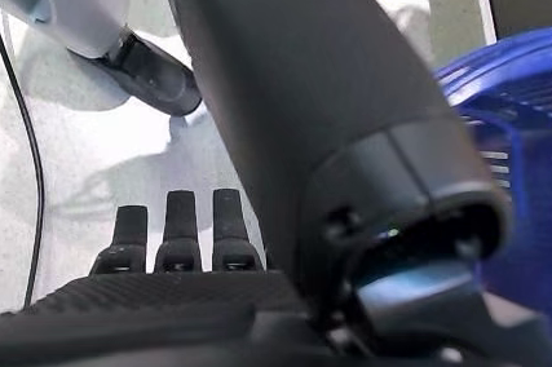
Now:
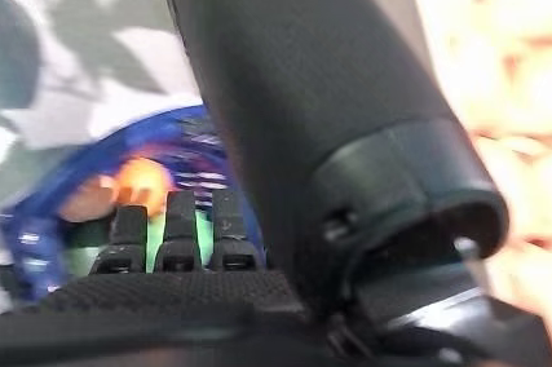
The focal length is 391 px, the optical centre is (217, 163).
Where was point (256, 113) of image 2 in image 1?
on the gripper
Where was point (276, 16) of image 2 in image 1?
moved
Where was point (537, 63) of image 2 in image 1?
out of view
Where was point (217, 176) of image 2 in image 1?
[500, 159]
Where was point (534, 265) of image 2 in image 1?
out of view
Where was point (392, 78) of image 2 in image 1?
on the gripper
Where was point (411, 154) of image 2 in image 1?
on the gripper
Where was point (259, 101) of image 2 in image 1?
on the gripper
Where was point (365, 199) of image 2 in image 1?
on the gripper
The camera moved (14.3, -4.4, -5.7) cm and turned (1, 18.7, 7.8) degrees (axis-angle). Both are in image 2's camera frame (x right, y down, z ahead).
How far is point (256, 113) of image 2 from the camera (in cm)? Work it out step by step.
In image 1: it moves with the camera, so can't triangulate
Estimated depth ≈ 6.4 cm
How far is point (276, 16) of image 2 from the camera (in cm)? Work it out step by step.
In image 1: it moved, so can't triangulate
Estimated depth ≈ 6.7 cm
